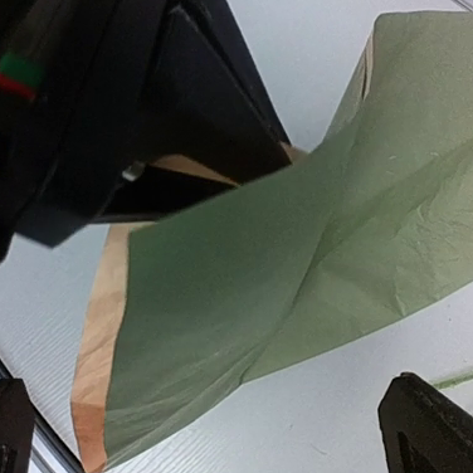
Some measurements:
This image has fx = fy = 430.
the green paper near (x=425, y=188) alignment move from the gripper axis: Right 8 inches, down 3 inches
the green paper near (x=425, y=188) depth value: 15 inches
